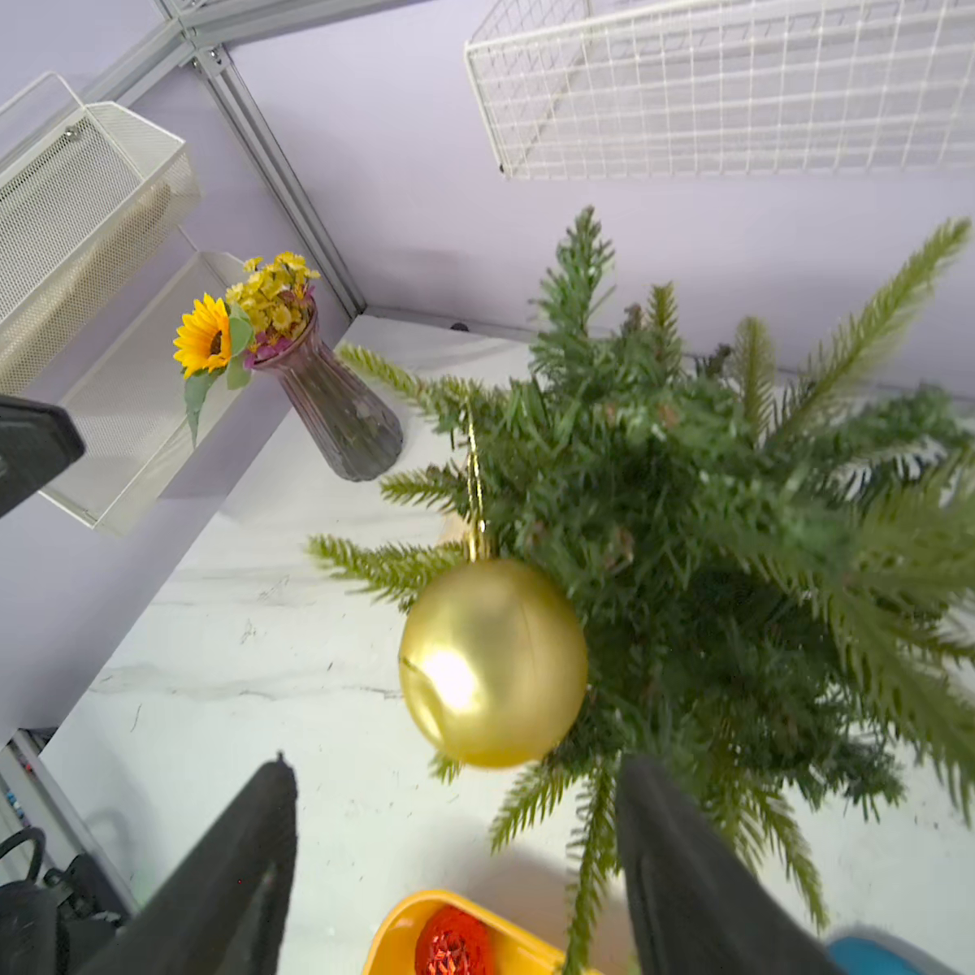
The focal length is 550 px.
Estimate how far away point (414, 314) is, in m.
0.876
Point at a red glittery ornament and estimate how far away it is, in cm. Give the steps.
Location: (452, 940)
Edge pixels: (418, 940), (489, 940)
Apparent span = 489 - 418 = 71 px
Physical span ≈ 5.3 cm
Distance = focal length · physical span / apparent span = 550 · 5.3 / 71 = 41.1 cm
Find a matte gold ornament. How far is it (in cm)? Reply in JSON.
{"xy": [491, 661], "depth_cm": 15.0}
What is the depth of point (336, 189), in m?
0.748
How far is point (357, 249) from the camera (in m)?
0.826
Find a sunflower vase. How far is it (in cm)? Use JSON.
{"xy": [345, 405], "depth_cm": 64.0}
